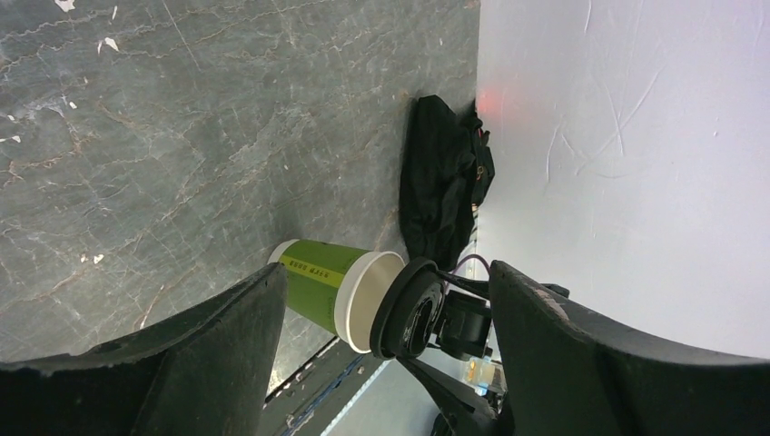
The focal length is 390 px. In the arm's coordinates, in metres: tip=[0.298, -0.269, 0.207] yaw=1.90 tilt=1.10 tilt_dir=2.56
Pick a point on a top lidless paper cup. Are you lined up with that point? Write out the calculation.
Top lidless paper cup: at (340, 276)
Spot straight below the gripper: (129, 199)
Gap right in the picture: about 0.103 m
Gap up in the picture: about -0.075 m
Picture right, in the arm's axes = (cos(yaw), sin(yaw)) = (cos(1.90), sin(1.90)) = (-0.323, 0.946)
Picture up, in the arm's axes = (-sin(yaw), cos(yaw)) = (-0.946, -0.323)
Move = gap right * picture right + gap up * picture up = 0.103 * (-0.323, 0.946) + (-0.075) * (-0.946, -0.323) = (0.038, 0.122) m
New position = tip + move = (0.298, -0.269) + (0.038, 0.122) = (0.336, -0.147) m
Length of the move = sqrt(0.038^2 + 0.122^2) = 0.128 m
Lined up (within 0.02 m)? 0.128 >= 0.02, so no
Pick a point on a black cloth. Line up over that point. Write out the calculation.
Black cloth: at (448, 168)
Spot straight below the gripper: (129, 199)
Gap right in the picture: about 0.376 m
Gap up in the picture: about -0.033 m (measured in the arm's xy plane; from this camera angle, the point appears above the landing spot)
Picture right, in the arm's axes = (cos(yaw), sin(yaw)) = (cos(1.90), sin(1.90)) = (-0.323, 0.946)
Picture up, in the arm's axes = (-sin(yaw), cos(yaw)) = (-0.946, -0.323)
Move = gap right * picture right + gap up * picture up = 0.376 * (-0.323, 0.946) + (-0.033) * (-0.946, -0.323) = (-0.090, 0.366) m
New position = tip + move = (0.298, -0.269) + (-0.090, 0.366) = (0.208, 0.097) m
Length of the move = sqrt((-0.090)^2 + 0.366^2) = 0.377 m
Already lined up (within 0.02 m)? 0.377 >= 0.02, so no
